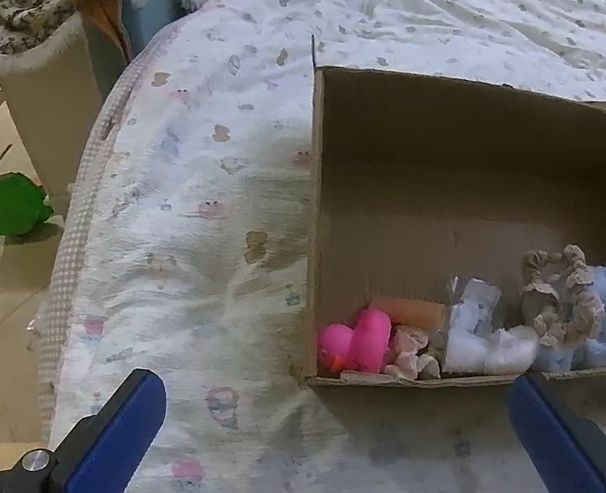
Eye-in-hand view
Input: For this image, determine the depth of the spot at 80,59. Tell me briefly.
Output: The camera is 580 mm from the spot at 80,59.
Input: i need the depth for the spot at 217,487
Tell me briefly.
Output: Around 212 mm.
Input: What's the depth to the spot at 339,449? Tell me briefly.
Output: It's about 222 mm away.
Input: How far is the spot at 465,389 from where the picture was taken? Tell me briefly.
Output: Its depth is about 248 mm.
Input: Is the spot at 196,29 further away from the camera than the spot at 55,105?
Output: No
Input: How far is the spot at 339,449 from the spot at 55,105? Tell me briefly.
Output: Somewhere around 798 mm.
Input: Any idea how far the spot at 101,209 is from the spot at 465,389? Tell me briefly.
Output: I get 328 mm.
Input: How far is the spot at 101,209 from where the picture was taken? Tell me briefly.
Output: I'd say 336 mm.
